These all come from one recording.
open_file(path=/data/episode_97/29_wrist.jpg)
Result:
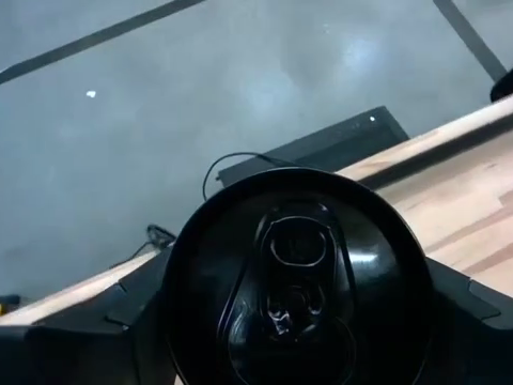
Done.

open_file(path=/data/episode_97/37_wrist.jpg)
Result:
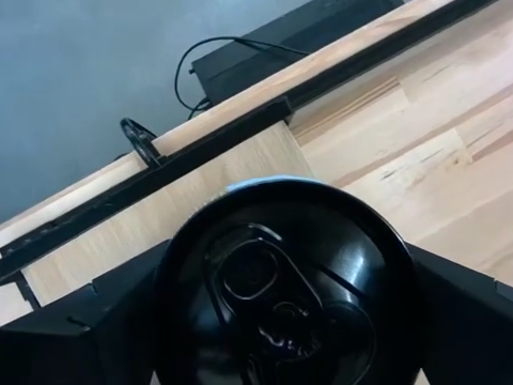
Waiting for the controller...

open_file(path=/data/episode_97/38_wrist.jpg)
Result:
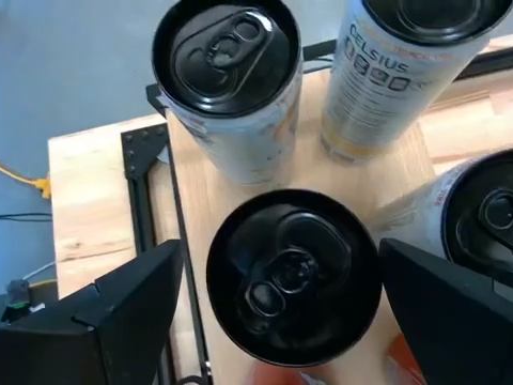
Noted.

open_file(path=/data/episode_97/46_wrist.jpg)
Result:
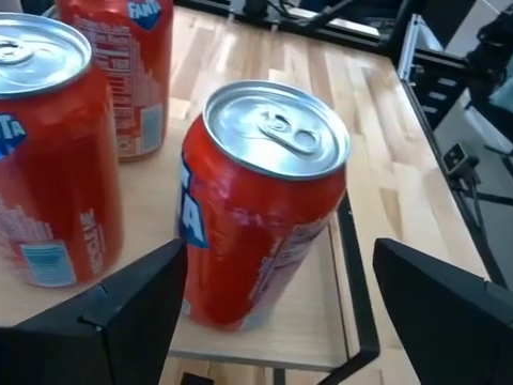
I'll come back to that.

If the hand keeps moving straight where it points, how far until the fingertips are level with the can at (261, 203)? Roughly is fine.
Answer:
1 centimeter
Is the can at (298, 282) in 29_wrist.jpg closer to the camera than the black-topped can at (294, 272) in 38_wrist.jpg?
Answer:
Yes
